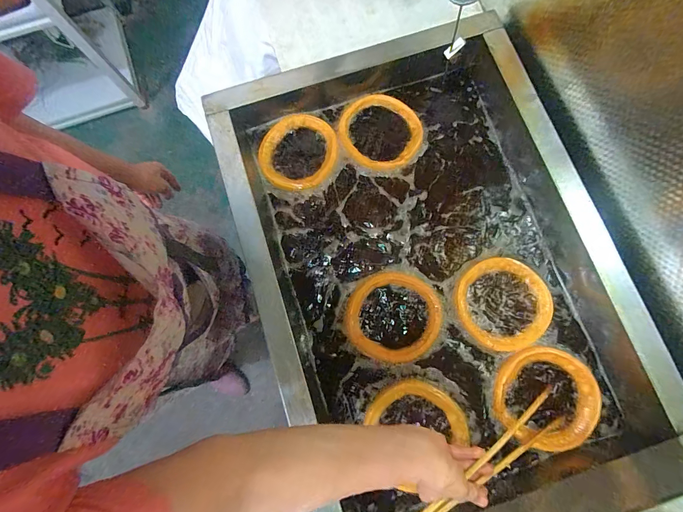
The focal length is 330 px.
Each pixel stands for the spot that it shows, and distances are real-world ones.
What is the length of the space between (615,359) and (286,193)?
0.646 metres

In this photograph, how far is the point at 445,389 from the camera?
568 millimetres

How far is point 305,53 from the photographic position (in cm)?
65.5

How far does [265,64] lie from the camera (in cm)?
77.9

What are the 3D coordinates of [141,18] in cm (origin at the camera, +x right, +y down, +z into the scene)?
(-104.4, -124.1, 174.1)

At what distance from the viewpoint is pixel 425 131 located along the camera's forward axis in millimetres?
661

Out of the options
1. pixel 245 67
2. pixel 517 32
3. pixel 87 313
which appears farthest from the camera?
pixel 245 67

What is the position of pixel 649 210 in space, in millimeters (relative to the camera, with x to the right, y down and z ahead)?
(456, -67, 494)

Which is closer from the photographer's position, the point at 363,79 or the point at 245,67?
the point at 363,79

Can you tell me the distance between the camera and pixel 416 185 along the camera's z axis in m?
0.648

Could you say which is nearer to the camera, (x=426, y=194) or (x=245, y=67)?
(x=426, y=194)

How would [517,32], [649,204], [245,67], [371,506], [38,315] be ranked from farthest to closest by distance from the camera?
[245,67] → [517,32] → [371,506] → [649,204] → [38,315]

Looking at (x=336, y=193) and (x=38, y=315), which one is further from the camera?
(x=336, y=193)

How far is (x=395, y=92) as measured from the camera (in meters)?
0.678

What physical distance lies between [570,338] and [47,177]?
73.1cm

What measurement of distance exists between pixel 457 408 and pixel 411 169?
437 millimetres

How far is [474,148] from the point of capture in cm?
66.9

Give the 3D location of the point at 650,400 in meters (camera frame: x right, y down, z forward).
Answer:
(0.492, 0.231, 0.532)

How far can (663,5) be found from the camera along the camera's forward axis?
41.4 cm

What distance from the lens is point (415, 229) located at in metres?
0.632

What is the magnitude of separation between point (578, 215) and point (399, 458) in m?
0.491

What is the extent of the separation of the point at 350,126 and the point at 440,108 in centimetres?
18.9

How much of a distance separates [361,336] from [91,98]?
1695 millimetres
